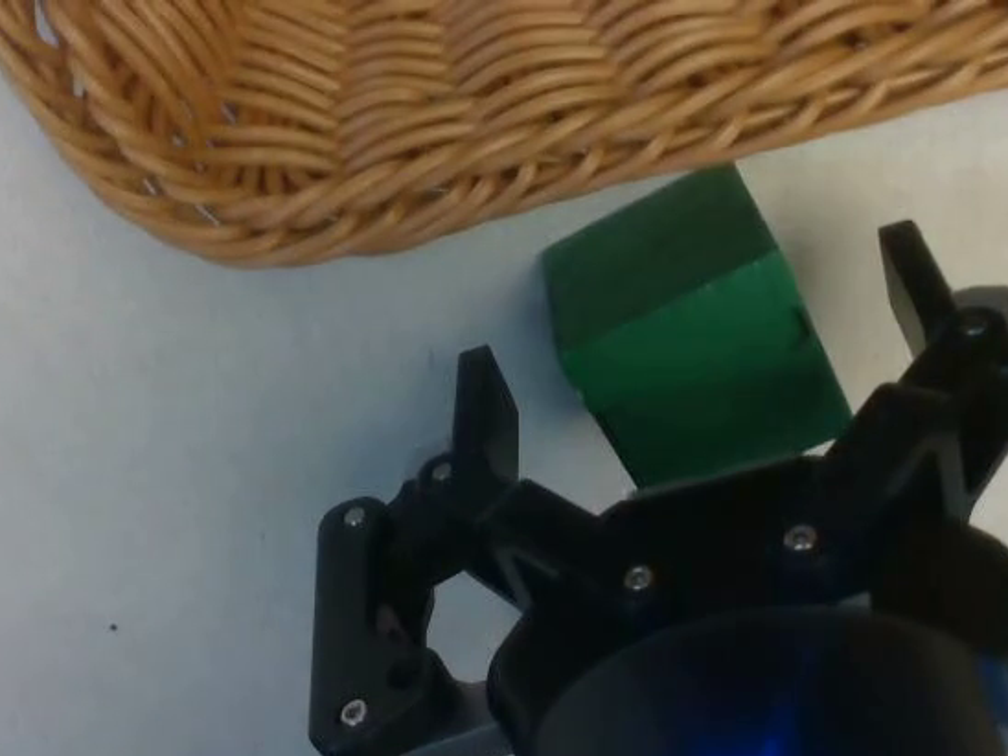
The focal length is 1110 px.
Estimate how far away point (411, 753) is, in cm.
15.2
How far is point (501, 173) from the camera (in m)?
0.186
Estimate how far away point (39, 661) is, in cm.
33.7
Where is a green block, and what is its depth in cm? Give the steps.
Location: (696, 352)
Edges: (576, 391), (796, 289)
Size in the image = sqrt((796 - 576)^2 + (391 - 289)^2) = 242 px
Real size: about 4.7 cm
Distance = focal length * real size / size in the image = 1110 * 4.7 / 242 = 21.6 cm
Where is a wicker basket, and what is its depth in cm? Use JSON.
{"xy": [401, 166], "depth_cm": 18.4}
